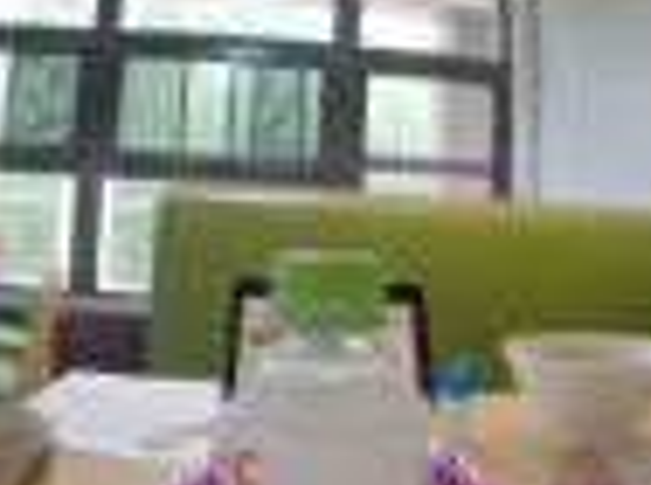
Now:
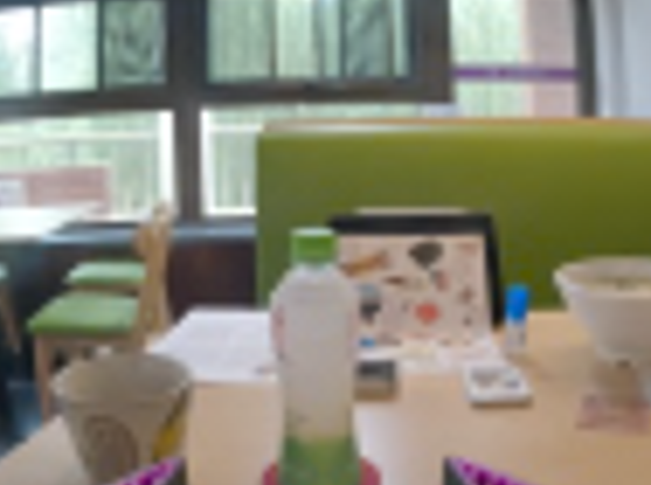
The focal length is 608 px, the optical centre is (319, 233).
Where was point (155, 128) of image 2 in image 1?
[57, 192]
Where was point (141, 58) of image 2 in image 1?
[51, 120]
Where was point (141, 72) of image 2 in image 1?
[49, 135]
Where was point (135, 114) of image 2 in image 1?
[38, 175]
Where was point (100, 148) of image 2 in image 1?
[0, 210]
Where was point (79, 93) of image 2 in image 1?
out of view
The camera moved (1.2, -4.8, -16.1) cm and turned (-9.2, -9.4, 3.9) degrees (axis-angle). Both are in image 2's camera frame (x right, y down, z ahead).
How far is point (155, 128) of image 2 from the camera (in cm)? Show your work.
Same point in image 1: (57, 192)
Lens distortion: too large to triangulate
Depth by eye ≈ 306.8 cm
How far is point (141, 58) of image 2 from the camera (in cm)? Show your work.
Same point in image 1: (51, 120)
Lens distortion: too large to triangulate
Depth by eye ≈ 300.9 cm
